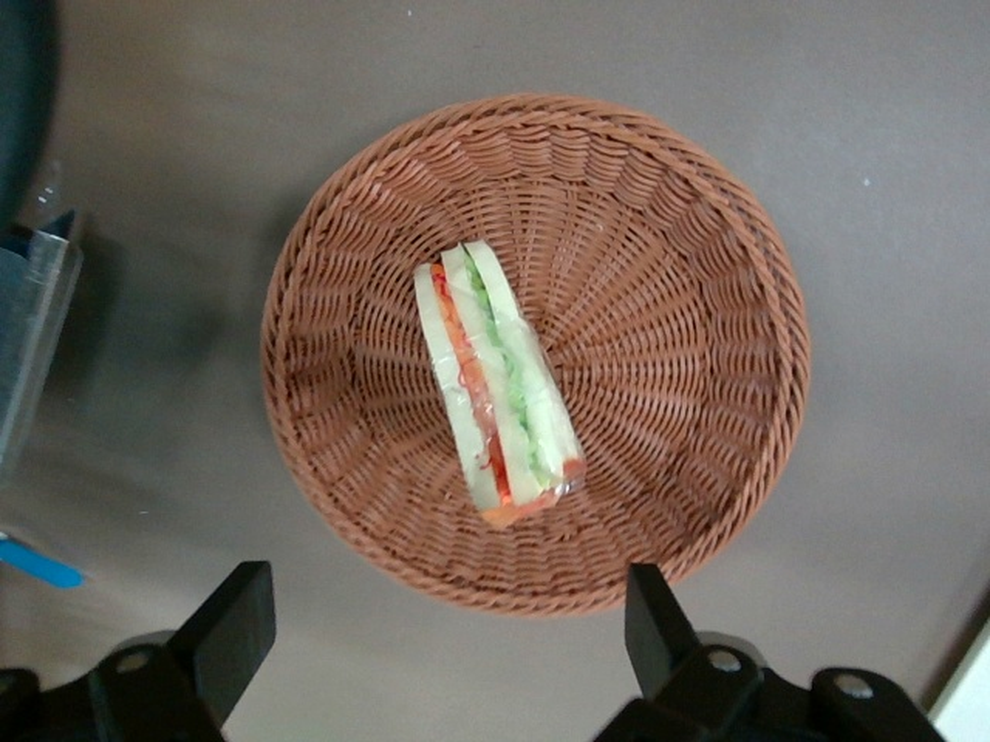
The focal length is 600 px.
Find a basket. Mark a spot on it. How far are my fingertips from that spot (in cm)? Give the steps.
Where the fingertips would meet: pixel (454, 571), depth ≈ 16.3 cm
Basket: pixel (681, 279), depth ≈ 33.9 cm
Forward = object depth - fingertip depth = 33.9 - 16.3 = 17.6 cm
Right of the fingertips ≈ 11.5 cm
Down from the fingertips ≈ -10.9 cm
Distance = √(forward² + right² + down²) = √(17.6² + 11.5² + (-10.9)²) = 23.7 cm
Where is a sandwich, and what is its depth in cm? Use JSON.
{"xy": [495, 388], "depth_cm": 28.4}
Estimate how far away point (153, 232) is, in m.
0.370
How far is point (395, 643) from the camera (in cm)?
44.9
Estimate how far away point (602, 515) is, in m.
0.388
